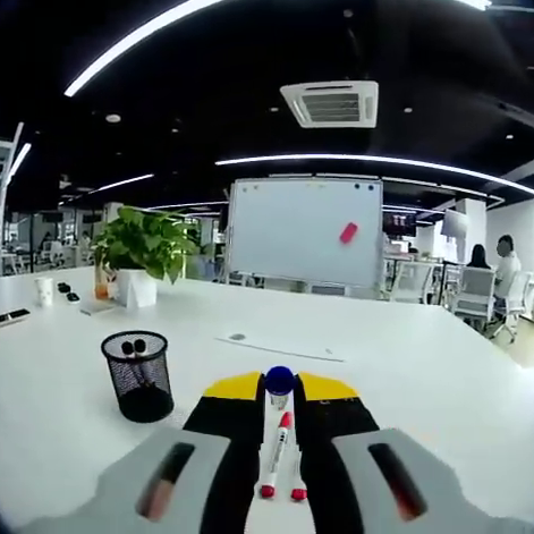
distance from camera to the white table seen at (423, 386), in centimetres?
approximately 31.9 centimetres
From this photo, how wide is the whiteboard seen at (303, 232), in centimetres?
approximately 59.9 centimetres
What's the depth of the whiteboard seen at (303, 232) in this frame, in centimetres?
approximately 132.9 centimetres
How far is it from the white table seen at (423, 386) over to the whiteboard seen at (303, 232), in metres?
approximately 1.090 metres
